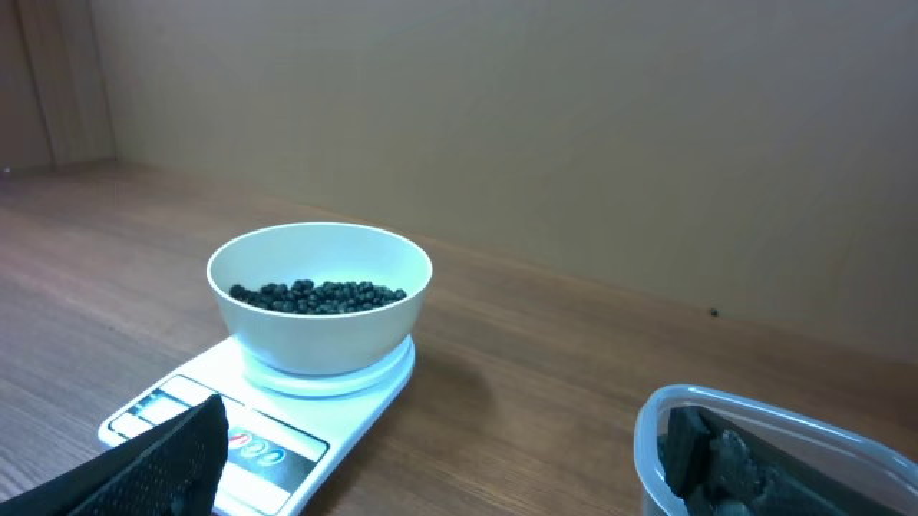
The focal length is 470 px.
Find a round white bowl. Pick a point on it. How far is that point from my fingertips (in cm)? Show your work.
Where the fingertips would meet: pixel (453, 427), depth ≈ 9.5 cm
Round white bowl: pixel (320, 251), depth ≈ 43.4 cm
Ahead = object depth - fingertip depth = 43.4 - 9.5 = 33.9 cm
Right of the fingertips ≈ -12.5 cm
Down from the fingertips ≈ -4.0 cm
Total distance = √(ahead² + right² + down²) = √(33.9² + (-12.5)² + (-4.0)²) = 36.4 cm
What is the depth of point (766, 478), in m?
0.069
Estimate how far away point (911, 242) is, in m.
0.472
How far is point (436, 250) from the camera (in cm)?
66.4
